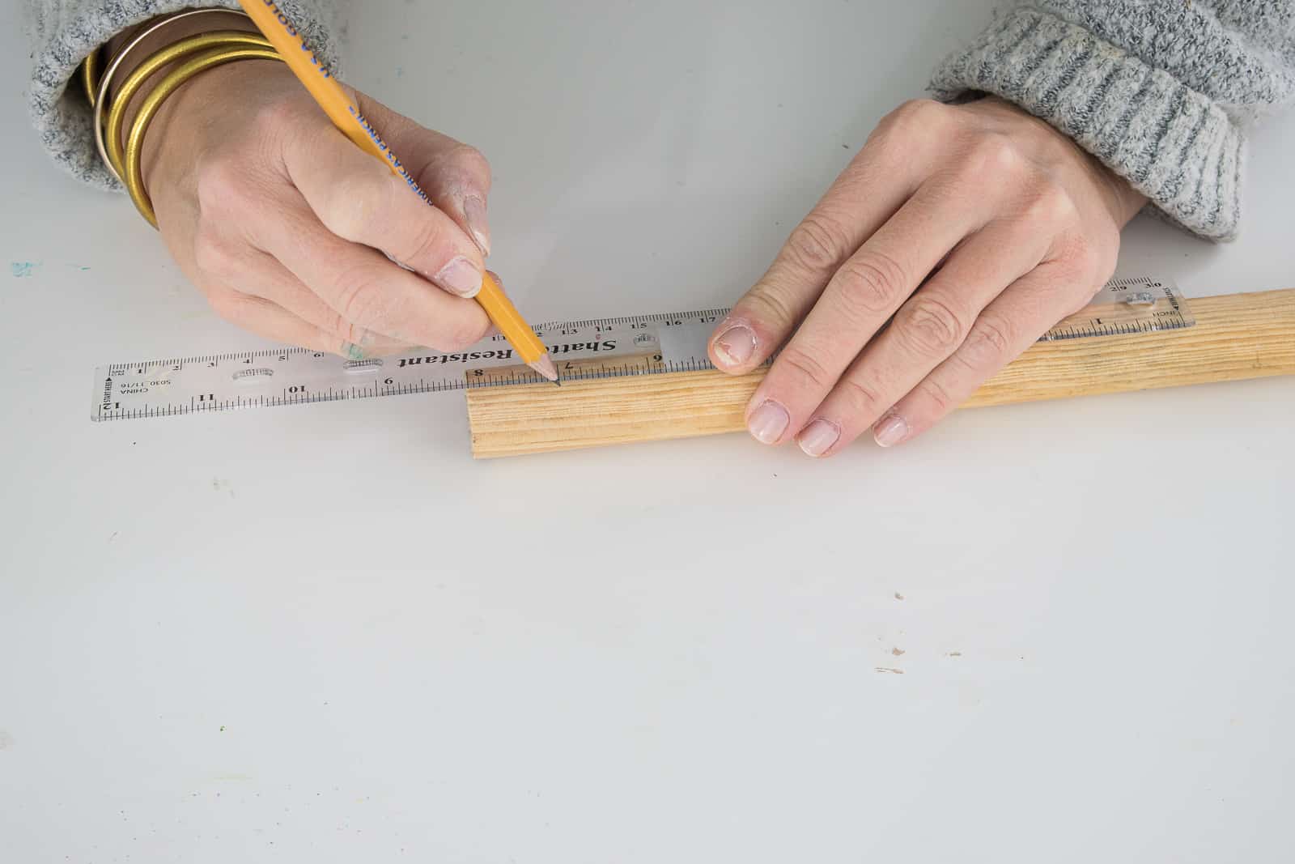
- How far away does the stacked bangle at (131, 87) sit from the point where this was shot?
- 40cm from the camera.
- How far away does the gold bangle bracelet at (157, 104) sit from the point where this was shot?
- 40cm from the camera.
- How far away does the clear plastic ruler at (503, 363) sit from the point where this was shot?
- 40cm from the camera.
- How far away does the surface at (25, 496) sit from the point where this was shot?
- 40cm from the camera.
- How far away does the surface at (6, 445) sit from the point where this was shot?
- 41cm from the camera.
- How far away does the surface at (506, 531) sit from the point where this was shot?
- 39cm from the camera.
